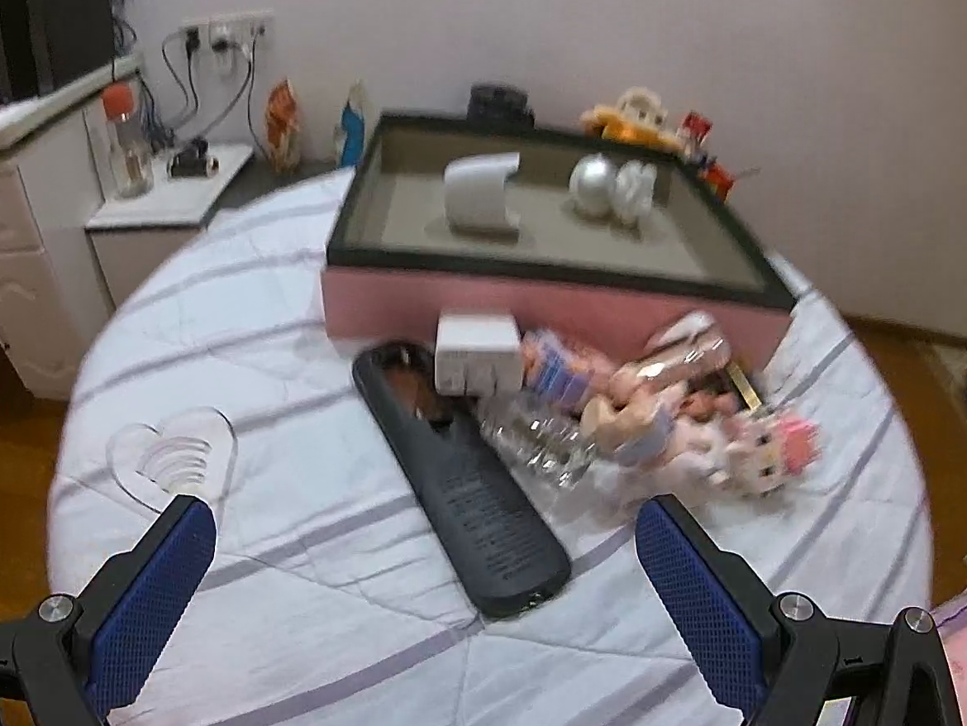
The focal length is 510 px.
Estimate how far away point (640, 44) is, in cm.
98.2
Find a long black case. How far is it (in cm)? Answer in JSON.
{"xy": [461, 479], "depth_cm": 20.7}
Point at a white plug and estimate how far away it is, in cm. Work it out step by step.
Position in the image: (473, 355)
Edges: (433, 356), (522, 356)
Apparent size = 522 - 433 = 89 px
Physical size ≈ 4.0 cm
Distance from the camera = focal length × physical size / apparent size = 510 × 4.0 / 89 = 22.9 cm
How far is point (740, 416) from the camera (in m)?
0.210
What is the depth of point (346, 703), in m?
0.143
